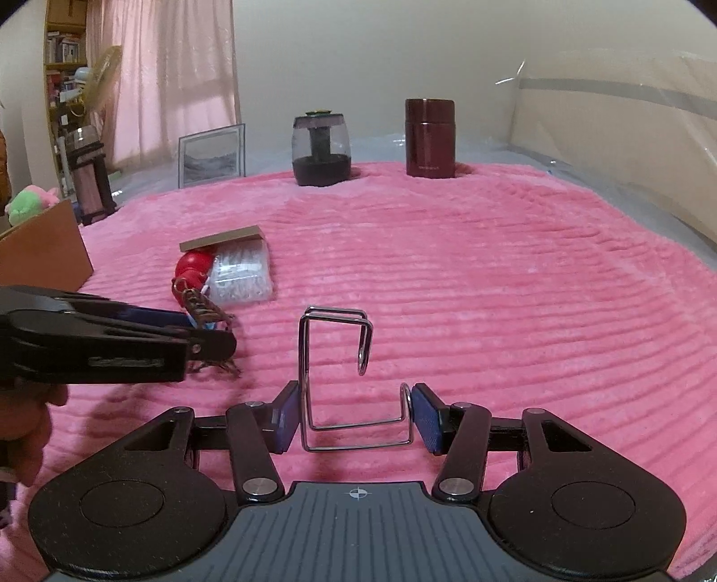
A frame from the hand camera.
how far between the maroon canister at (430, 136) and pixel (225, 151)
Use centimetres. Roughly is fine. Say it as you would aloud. fifty-six centimetres
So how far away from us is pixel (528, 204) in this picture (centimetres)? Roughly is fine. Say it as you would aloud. fifty centimetres
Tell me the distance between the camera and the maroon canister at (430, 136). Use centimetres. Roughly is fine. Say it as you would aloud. sixty-three centimetres
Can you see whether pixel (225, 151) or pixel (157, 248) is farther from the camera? pixel (225, 151)
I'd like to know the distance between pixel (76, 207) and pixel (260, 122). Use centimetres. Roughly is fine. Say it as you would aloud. eighty-five centimetres
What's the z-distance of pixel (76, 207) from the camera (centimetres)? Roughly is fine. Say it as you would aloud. seventy-three centimetres
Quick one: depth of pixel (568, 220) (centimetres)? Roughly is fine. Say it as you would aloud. forty-five centimetres
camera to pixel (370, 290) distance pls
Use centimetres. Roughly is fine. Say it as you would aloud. thirty-one centimetres
